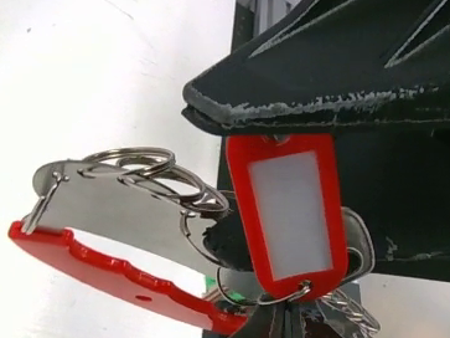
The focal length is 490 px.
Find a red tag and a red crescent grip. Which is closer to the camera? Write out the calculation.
Red tag: pixel (285, 182), depth ≈ 10.9 cm
Red crescent grip: pixel (129, 278), depth ≈ 15.9 cm
Comparison: 10.9 < 15.9
Closer to the camera: red tag
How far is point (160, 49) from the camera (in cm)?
47.3
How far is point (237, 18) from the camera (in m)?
0.594
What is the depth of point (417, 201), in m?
0.136
